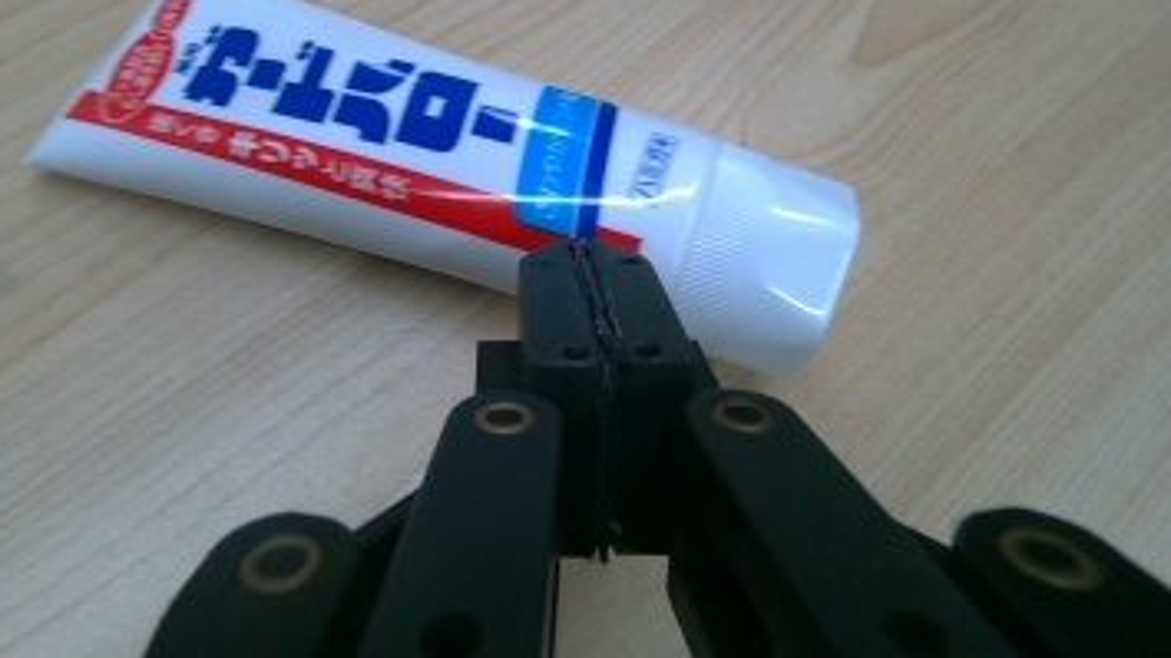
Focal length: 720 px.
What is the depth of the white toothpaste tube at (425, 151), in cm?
13.7
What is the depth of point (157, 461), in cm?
13.0
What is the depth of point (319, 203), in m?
0.13
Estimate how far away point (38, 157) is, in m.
0.14
